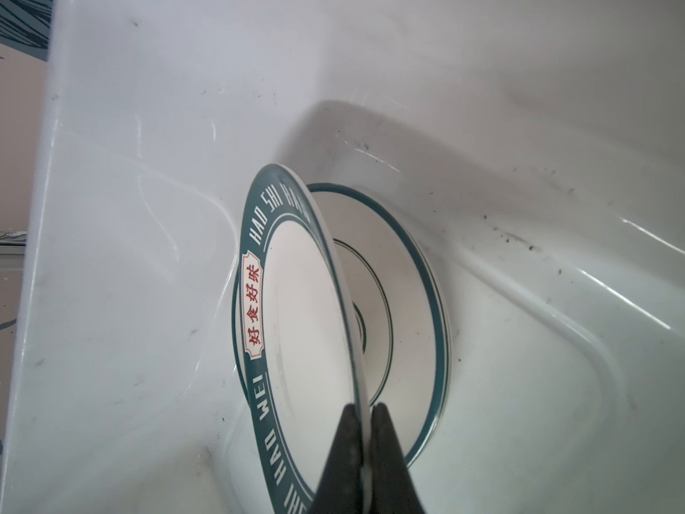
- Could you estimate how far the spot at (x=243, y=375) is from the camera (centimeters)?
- 24.7 cm, roughly.
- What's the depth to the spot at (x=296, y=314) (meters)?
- The depth is 0.159 m.
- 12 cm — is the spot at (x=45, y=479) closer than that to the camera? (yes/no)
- no
